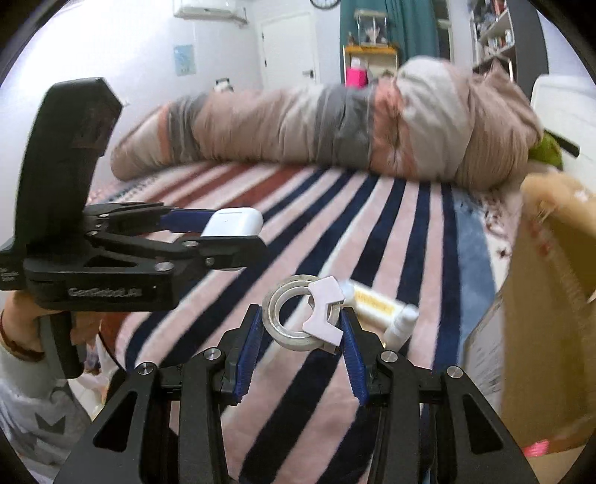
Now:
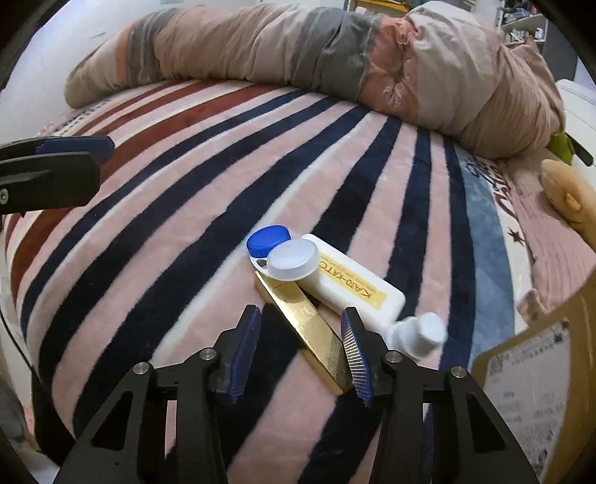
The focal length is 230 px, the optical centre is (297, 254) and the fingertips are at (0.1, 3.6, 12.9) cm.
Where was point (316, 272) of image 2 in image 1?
[354, 300]
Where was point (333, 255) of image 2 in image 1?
[363, 290]
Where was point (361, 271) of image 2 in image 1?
[380, 296]
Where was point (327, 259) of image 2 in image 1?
[360, 292]
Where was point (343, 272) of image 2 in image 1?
[369, 298]
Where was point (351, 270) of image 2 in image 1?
[374, 297]
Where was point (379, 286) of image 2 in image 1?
[391, 302]
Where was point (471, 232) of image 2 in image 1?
[459, 262]
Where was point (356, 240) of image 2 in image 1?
[376, 280]
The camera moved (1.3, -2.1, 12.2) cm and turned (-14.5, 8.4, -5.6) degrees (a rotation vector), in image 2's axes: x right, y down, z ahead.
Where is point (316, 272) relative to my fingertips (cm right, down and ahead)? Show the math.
In image 1: (354, 300)
Lens distortion: too large to triangulate
Estimated depth ~ 14.2 cm
Right of the camera = (x - centre x) * depth / focal length = (316 - 297) * 14.2 / 230 = 1.2 cm
Down from the camera = (y - centre y) * depth / focal length = (272 - 254) * 14.2 / 230 = 1.1 cm
From the fingertips = (right, down, depth) - fingertips = (1.2, 1.1, 14.2) - (0.1, 3.6, 12.9) = (1.1, -2.5, 1.3) cm
Between the fingers? no
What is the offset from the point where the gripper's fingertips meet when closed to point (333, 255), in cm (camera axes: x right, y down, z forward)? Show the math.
In image 1: (363, 290)
Lens distortion: too large to triangulate
Estimated depth ~ 15.0 cm
Right of the camera = (x - centre x) * depth / focal length = (333 - 297) * 15.0 / 230 = 2.3 cm
Down from the camera = (y - centre y) * depth / focal length = (255 - 254) * 15.0 / 230 = 0.1 cm
From the fingertips = (right, down, depth) - fingertips = (2.3, 0.1, 15.0) - (0.1, 3.6, 12.9) = (2.2, -3.5, 2.1) cm
Between the fingers? no
